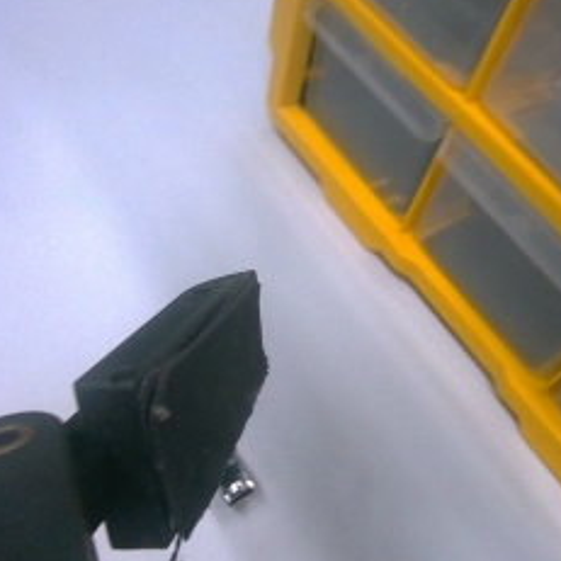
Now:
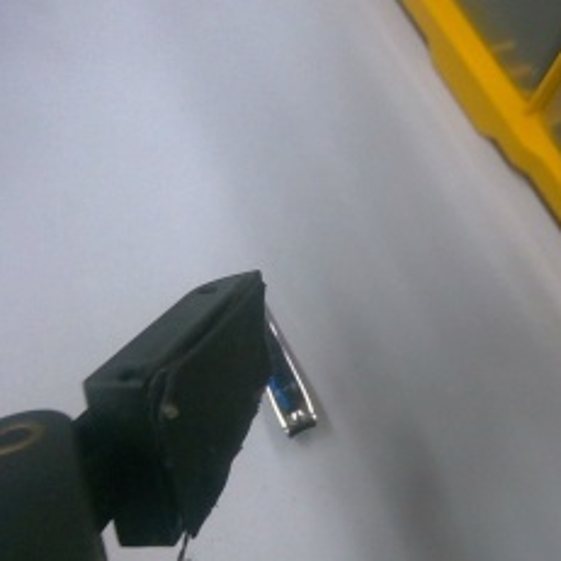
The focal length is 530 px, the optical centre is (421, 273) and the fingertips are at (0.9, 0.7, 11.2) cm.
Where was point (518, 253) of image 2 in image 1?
[406, 339]
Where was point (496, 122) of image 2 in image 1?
[379, 239]
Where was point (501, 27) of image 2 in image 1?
[375, 169]
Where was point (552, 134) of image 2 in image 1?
[422, 246]
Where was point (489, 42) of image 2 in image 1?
[367, 180]
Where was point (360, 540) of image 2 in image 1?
out of view
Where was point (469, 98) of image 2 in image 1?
[356, 222]
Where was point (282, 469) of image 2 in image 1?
[225, 537]
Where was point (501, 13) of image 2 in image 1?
[374, 159]
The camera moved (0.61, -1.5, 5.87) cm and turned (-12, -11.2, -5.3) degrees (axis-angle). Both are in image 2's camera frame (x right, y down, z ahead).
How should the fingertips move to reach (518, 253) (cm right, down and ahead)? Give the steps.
Same point in image 1: (406, 339)
Lens distortion: small
Corrected for the turn = (406, 339) rotated by (12, 11.2, 5.3) degrees = (510, 231)
Shift in y = 231 − 253 = -22 px
Pixels from centre = 231 − 273 = -42 px
Depth = (focal length × move down − pixels from centre × move ahead) ÷ shift = (530 × (-1.5) − (-42) × 5.87) ÷ (-22) = (-795 − (-246.54)) ÷ (-22) = -548.46 ÷ (-22) = 24.9 cm
Right of the camera = (x − centre x) × depth ÷ focal length = (518 − 421) × 24.9 ÷ 530 = 4.6 cm
Down from the camera = (y − centre y) × depth ÷ focal length = (253 − 273) × 24.9 ÷ 530 = -0.9 cm
From the fingertips = (right, down, depth) − fingertips = (4.6, -0.9, 24.9) − (0.9, 0.7, 11.2) = (3.7, -1.6, 13.7) cm
If I closed now, would that point be between the fingertips? no
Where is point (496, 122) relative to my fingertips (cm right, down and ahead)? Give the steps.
Same point in image 1: (379, 239)
Lens distortion: small
Corrected for the turn = (379, 239) rotated by (12, 11.2, 5.3) degrees = (492, 125)
Shift in x = 492 − 496 = -4 px, too small to triangulate
Depth ≈ 24.7 cm
Right of the camera = (x − centre x) × depth ÷ focal length = (496 − 421) × 24.7 ÷ 530 = 3.5 cm
Down from the camera = (y − centre y) × depth ÷ focal length = (122 − 273) × 24.7 ÷ 530 = -7.0 cm
From the fingertips = (right, down, depth) − fingertips = (3.5, -7.0, 24.7) − (0.9, 0.7, 11.2) = (2.6, -7.7, 13.5) cm
If I closed now, would that point be between the fingertips? no
